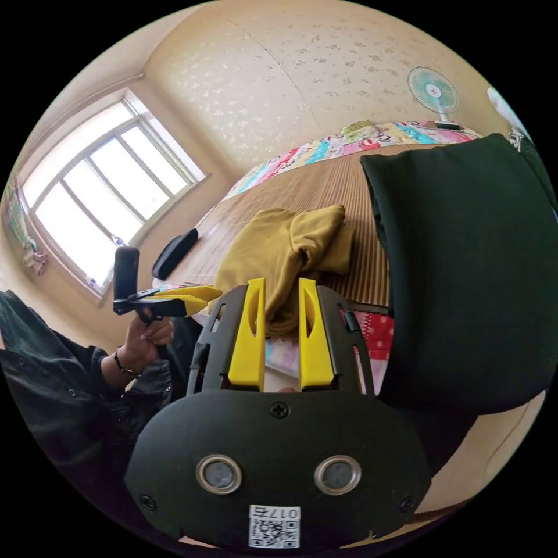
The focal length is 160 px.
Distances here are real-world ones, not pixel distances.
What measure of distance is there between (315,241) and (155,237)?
5.936 feet

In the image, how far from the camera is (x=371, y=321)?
0.203 m

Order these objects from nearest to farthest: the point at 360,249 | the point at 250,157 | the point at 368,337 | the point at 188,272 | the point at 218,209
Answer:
the point at 368,337 < the point at 360,249 < the point at 188,272 < the point at 218,209 < the point at 250,157

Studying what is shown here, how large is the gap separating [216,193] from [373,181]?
7.116 ft

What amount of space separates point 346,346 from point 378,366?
0.165 metres

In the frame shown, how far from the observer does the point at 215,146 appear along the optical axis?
5.213ft

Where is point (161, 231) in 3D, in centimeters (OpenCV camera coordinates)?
(-123.4, -57.4, 142.1)

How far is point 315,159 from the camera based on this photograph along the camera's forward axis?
0.801 meters

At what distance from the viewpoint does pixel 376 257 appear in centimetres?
25.0

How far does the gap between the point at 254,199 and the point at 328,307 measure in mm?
887

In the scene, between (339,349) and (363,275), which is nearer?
(339,349)

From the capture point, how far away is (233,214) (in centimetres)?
84.4

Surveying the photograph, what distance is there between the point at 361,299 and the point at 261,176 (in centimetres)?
136.6

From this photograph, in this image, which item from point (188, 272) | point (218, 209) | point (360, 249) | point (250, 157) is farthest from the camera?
point (250, 157)

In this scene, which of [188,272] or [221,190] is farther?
[221,190]

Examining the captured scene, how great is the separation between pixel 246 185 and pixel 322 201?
1.118 metres

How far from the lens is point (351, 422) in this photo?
1.54 inches

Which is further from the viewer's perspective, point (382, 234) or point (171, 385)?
point (171, 385)

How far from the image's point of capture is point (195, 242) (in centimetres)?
94.4

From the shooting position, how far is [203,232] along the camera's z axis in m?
0.989

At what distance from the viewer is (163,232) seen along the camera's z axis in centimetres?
143.0

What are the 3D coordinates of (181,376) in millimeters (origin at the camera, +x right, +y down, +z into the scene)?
(-262, 246, 358)

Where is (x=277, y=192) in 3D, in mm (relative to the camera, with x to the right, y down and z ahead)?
(-2, -444, 702)
